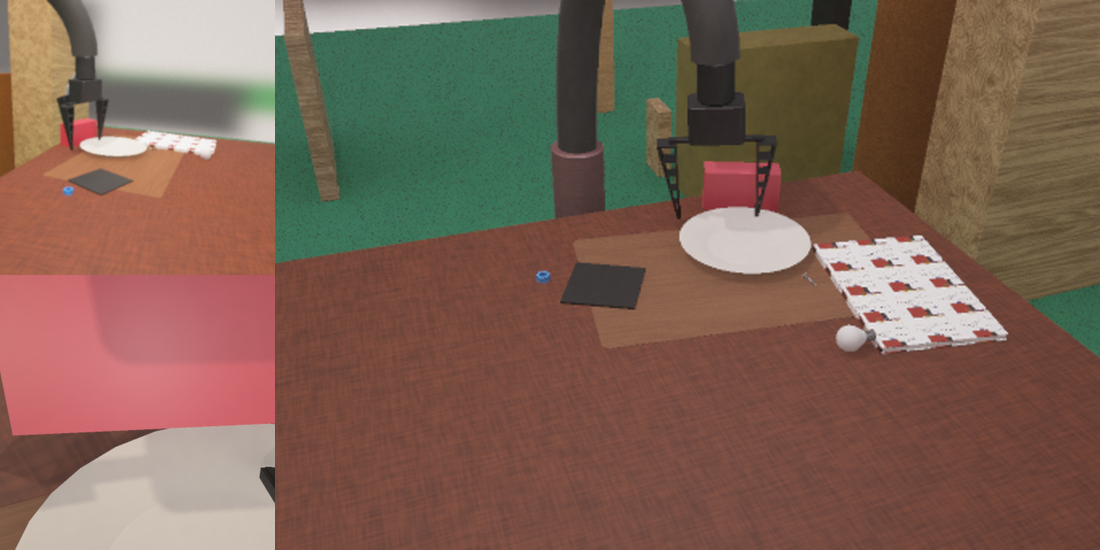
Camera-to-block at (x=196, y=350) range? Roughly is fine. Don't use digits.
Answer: six centimetres
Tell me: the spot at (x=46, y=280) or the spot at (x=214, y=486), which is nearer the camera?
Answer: the spot at (x=46, y=280)
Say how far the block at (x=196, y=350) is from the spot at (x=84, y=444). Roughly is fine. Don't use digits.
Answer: nine centimetres
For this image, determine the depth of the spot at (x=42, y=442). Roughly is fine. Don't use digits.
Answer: thirteen centimetres
